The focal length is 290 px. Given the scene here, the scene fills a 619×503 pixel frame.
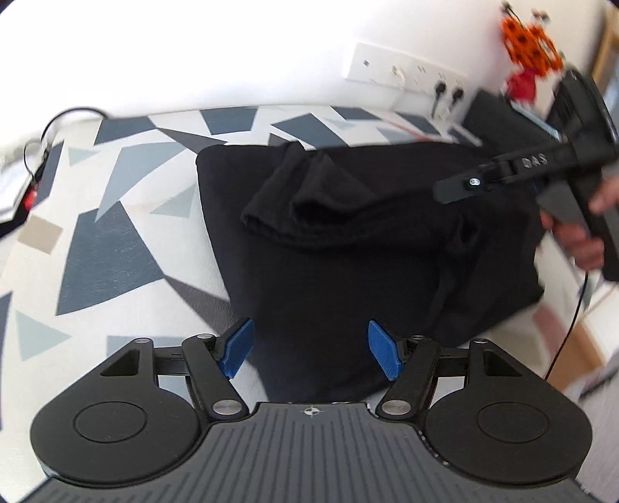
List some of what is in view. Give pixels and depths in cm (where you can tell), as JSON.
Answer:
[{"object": "black garment", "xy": [348, 240]}, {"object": "patterned cloth", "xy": [116, 248], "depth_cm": 22.6}]

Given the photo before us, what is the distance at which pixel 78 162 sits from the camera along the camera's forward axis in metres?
0.30

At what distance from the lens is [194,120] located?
1.347 ft

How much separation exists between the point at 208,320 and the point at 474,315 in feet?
0.75

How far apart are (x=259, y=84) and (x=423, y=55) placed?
416 mm

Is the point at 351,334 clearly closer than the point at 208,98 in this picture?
Yes

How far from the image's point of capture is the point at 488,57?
0.59 meters

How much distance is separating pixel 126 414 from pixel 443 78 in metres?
0.86

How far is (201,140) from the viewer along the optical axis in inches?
14.59

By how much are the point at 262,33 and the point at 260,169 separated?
34.1 cm

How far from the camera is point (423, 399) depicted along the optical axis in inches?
2.49

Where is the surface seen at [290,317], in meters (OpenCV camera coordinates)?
(-0.014, 0.044, 0.196)

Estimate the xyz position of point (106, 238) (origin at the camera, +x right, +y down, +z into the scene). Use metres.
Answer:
(-0.202, -0.015, 0.231)

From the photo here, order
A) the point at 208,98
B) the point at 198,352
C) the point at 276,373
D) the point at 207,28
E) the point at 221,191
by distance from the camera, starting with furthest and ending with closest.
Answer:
the point at 208,98, the point at 207,28, the point at 221,191, the point at 276,373, the point at 198,352

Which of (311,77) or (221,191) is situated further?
(311,77)

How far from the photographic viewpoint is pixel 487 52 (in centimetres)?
57.9

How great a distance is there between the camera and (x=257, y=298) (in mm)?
201

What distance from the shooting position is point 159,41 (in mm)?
324
